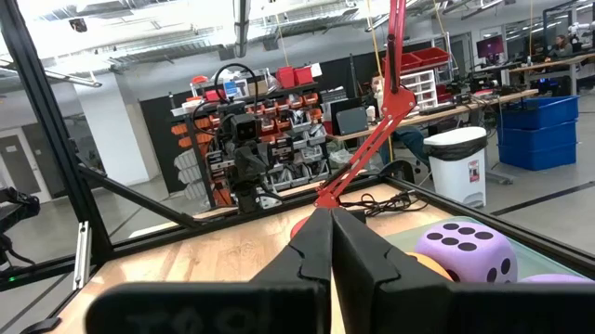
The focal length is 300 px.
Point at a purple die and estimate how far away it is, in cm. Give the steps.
Pixel: (468, 247)
Edge pixels: (415, 250), (513, 252)
Size in pixels = √((513 − 415)² + (252 − 250)²) = 98 px
Physical size ≈ 9.8 cm
Depth = focal length × physical size / size in pixels = 300 × 9.8 / 98 = 30.0 cm
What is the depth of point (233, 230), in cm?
72.0
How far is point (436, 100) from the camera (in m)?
2.299
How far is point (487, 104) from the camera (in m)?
2.347
